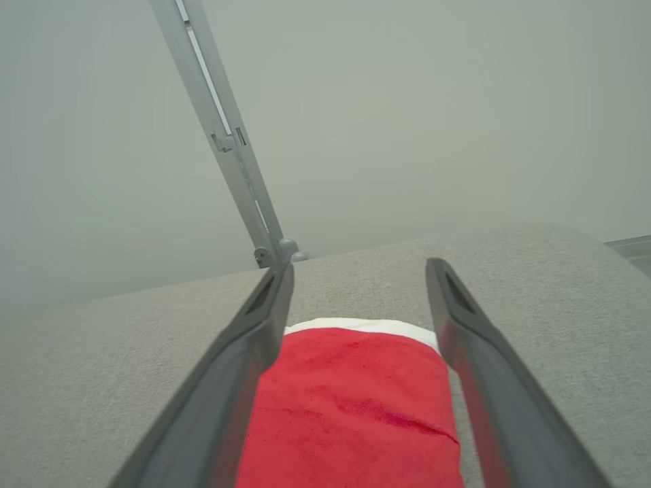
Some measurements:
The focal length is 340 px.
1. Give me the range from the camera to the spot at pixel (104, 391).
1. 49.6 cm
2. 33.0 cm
2
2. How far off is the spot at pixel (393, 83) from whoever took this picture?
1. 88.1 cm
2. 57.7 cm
2
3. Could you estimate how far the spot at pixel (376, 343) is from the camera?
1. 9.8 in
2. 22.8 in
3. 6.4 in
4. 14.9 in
1
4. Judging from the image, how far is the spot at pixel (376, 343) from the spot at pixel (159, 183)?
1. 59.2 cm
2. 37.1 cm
1
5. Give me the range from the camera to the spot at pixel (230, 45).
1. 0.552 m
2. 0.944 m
1
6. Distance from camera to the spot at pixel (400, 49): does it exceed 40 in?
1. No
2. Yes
1
